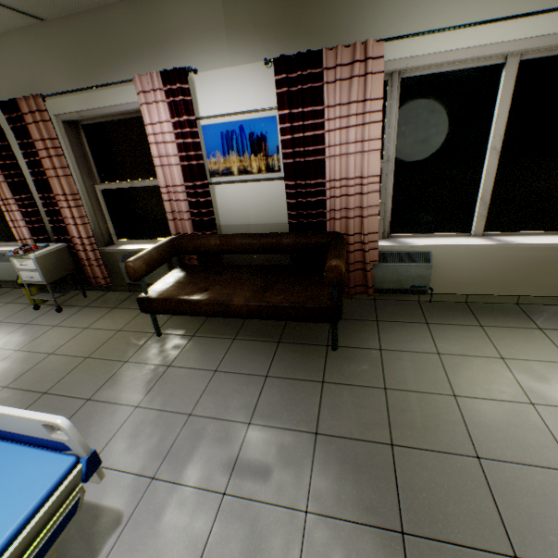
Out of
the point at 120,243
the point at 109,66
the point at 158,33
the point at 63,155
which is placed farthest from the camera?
the point at 120,243

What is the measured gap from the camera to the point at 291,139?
3.00 m

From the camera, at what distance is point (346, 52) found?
2642 mm

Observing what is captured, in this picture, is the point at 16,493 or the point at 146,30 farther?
the point at 146,30

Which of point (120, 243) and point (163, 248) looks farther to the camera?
point (120, 243)

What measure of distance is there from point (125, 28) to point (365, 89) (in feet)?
8.34

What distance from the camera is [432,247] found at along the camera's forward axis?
3.22 m

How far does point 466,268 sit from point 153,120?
3.83 m

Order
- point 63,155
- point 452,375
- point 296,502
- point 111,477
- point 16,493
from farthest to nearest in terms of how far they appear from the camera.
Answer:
point 63,155, point 452,375, point 111,477, point 296,502, point 16,493

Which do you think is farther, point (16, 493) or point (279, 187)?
point (279, 187)

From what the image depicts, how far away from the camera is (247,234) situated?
3.41 metres

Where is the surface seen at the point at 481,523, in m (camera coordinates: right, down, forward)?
(1.05, 1.27, 1.55)

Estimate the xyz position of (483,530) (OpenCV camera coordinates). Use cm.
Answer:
(104, 129, 152)

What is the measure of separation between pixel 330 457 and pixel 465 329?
1.99 m

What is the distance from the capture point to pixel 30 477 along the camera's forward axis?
4.47ft

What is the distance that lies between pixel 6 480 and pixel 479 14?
4.39 metres

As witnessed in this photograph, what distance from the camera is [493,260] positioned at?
3.23m

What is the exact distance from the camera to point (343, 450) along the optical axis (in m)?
1.97

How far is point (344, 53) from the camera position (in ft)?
8.69

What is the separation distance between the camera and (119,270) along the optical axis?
4.45m

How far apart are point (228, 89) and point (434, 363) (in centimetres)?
334

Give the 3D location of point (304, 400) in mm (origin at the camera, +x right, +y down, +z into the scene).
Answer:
(205, 975, 2371)

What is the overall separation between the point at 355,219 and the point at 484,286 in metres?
1.65
